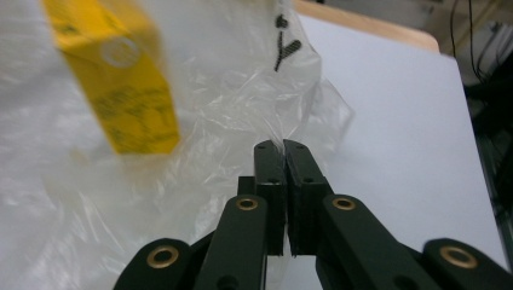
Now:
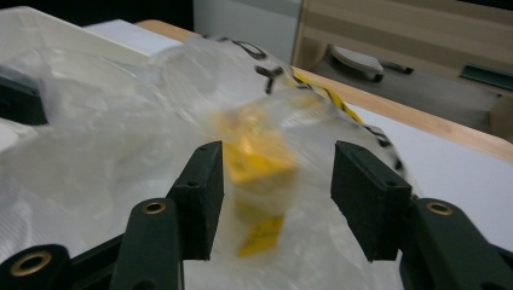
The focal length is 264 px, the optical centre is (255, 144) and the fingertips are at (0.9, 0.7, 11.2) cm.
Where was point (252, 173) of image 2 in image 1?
[85, 37]
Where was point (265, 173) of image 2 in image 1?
[106, 34]
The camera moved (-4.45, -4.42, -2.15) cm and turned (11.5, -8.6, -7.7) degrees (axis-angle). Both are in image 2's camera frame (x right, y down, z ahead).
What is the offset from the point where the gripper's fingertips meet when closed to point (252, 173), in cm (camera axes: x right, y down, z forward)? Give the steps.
Match in image 1: (85, 37)
Lens distortion: small
Without the rotation = (85, 37) rotated by (-11.5, 8.6, 7.7) degrees = (155, 84)
Parallax in x = 155 - 252 = -97 px
Pixels from centre = 155 - 255 = -100 px
Depth = (focal length * move right - pixels from centre * move ahead) / parallax = (264 * (-4.45) - (-100) * (-2.15)) / (-97) = (-1174.8 - 215) / (-97) = -1389.8 / (-97) = 14.3 cm
Right of the camera = (x - centre x) * depth / focal length = (252 - 255) * 14.3 / 264 = -0.2 cm
Down from the camera = (y - centre y) * depth / focal length = (173 - 144) * 14.3 / 264 = 1.6 cm
Offset = (right, down, depth) - fingertips = (-0.2, 1.6, 14.3) - (0.9, 0.7, 11.2) = (-1.1, 0.9, 3.1) cm
Is that point where the fingertips would close? no
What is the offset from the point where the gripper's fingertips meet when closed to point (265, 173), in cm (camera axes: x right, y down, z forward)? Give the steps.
Match in image 1: (106, 34)
Lens distortion: small
Without the rotation = (106, 34) rotated by (-11.5, 8.6, 7.7) degrees = (172, 83)
Parallax in x = 172 - 265 = -93 px
Pixels from centre = 172 - 255 = -83 px
Depth = (focal length * move right - pixels from centre * move ahead) / parallax = (264 * (-4.45) - (-83) * (-2.15)) / (-93) = (-1174.8 - 178.45) / (-93) = -1353.25 / (-93) = 14.6 cm
Right of the camera = (x - centre x) * depth / focal length = (265 - 255) * 14.6 / 264 = 0.6 cm
Down from the camera = (y - centre y) * depth / focal length = (173 - 144) * 14.6 / 264 = 1.6 cm
Offset = (right, down, depth) - fingertips = (0.6, 1.6, 14.6) - (0.9, 0.7, 11.2) = (-0.3, 0.9, 3.4) cm
Is that point where the fingertips would close? no
